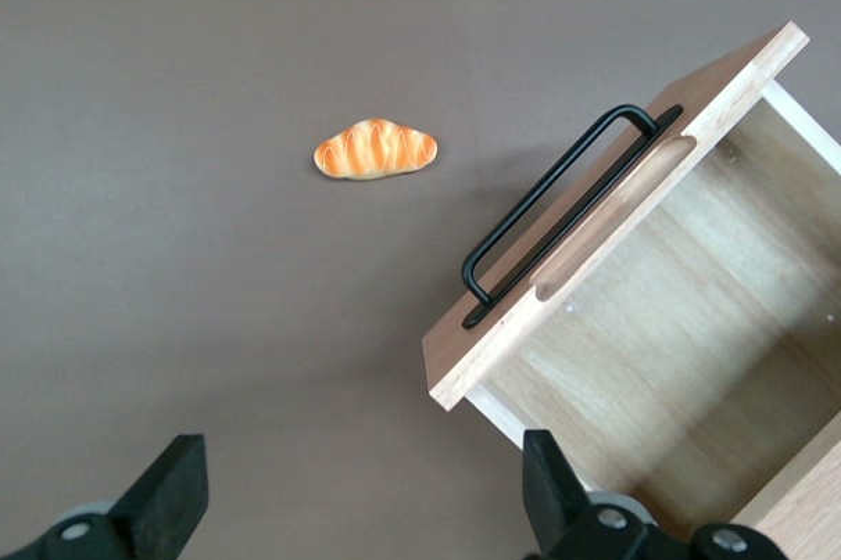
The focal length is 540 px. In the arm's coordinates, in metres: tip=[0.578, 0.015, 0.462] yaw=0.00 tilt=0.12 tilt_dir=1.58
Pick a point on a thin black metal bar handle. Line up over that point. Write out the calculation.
Thin black metal bar handle: pixel (651, 128)
Where the gripper would land: (389, 269)
Error right in the image ≈ 0.181 m
Error up in the image ≈ 0.117 m
Image right, in the arm's axes = (cos(yaw), sin(yaw)) = (cos(0.00), sin(0.00)) = (1.000, 0.000)
Image up, in the arm's axes = (-sin(yaw), cos(yaw)) = (0.000, 1.000)
Move = error right * image right + error up * image up = 0.181 * (1.000, 0.000) + 0.117 * (0.000, 1.000) = (0.181, 0.117) m
Target = tip + move = (0.578, 0.015) + (0.181, 0.117) = (0.759, 0.132) m
Distance to move = sqrt(0.181^2 + 0.117^2) = 0.216 m
Already lined up (within 0.02 m)? 0.216 >= 0.02, so no
